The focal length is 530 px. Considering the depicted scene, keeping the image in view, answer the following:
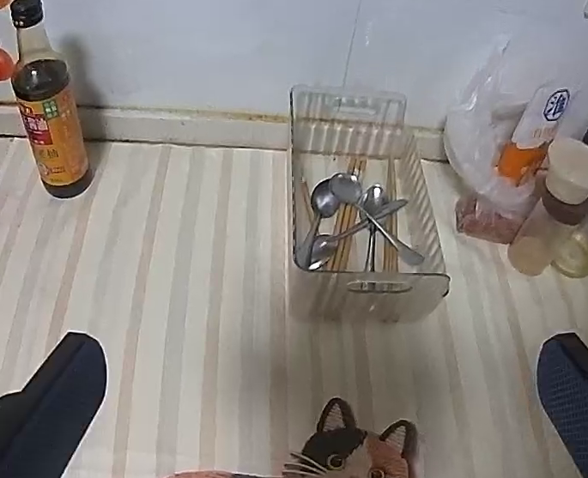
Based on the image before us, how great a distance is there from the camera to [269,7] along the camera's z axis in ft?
1.665

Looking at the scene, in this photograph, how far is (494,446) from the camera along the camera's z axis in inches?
18.00

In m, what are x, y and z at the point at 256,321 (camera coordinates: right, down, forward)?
(-0.038, 0.082, 0.518)

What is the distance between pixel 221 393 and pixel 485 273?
1.060ft

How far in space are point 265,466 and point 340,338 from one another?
0.149 metres

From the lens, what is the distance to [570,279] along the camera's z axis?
0.581 meters

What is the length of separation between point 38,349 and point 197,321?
0.540 ft

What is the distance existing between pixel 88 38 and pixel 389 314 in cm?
44.3

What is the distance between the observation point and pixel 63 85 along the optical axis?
0.471m

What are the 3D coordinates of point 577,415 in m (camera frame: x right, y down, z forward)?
(0.056, 0.037, 0.090)

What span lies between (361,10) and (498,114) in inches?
7.77

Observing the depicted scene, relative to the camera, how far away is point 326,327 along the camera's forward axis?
522mm

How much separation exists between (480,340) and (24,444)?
1.683ft

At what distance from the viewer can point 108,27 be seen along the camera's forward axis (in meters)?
0.521

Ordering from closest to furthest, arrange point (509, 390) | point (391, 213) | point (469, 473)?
point (469, 473) < point (509, 390) < point (391, 213)

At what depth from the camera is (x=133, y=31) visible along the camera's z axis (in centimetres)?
52.7

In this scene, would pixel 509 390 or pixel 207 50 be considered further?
pixel 207 50

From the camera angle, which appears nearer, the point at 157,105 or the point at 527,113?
the point at 527,113

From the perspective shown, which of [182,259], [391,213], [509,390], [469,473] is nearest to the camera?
[469,473]

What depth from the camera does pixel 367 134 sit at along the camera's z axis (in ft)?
2.117

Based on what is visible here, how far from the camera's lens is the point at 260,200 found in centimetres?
60.9

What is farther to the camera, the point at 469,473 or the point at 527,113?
the point at 527,113

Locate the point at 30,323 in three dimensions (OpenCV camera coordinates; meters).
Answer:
(-0.267, 0.091, 0.483)
